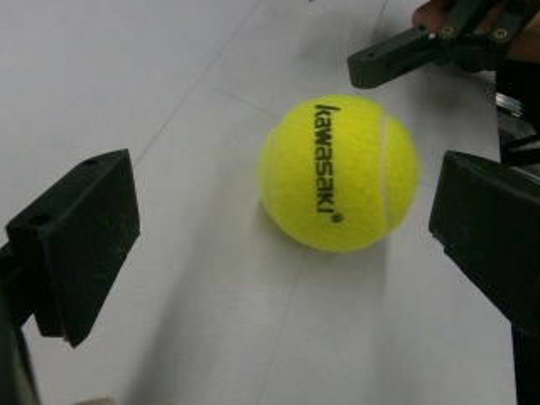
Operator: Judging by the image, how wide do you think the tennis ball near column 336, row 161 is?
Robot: 6.0 cm
